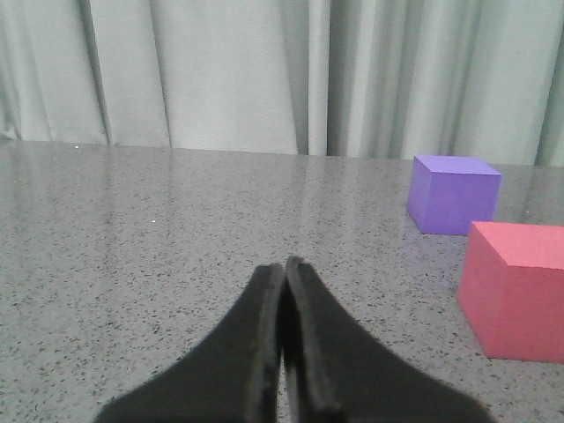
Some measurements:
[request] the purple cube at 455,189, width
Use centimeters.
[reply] 8.2 centimeters
